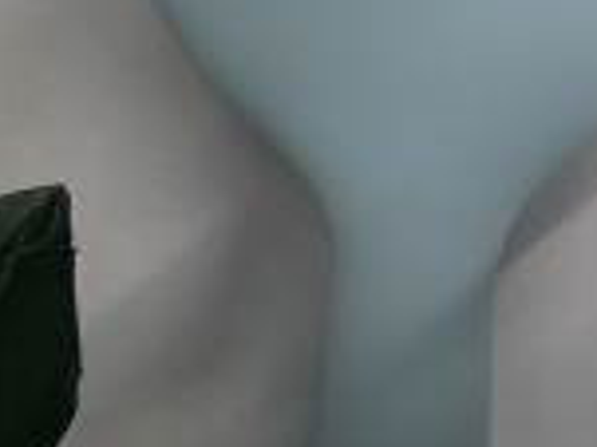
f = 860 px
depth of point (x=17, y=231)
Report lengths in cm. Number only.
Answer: 8.7
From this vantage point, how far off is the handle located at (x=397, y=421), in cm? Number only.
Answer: 10.3
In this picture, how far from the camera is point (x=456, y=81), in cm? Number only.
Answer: 9.6
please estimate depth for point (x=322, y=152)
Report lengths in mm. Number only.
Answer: 100
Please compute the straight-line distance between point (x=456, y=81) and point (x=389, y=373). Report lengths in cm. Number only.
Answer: 3.5
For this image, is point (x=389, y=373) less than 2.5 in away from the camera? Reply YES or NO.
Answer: NO
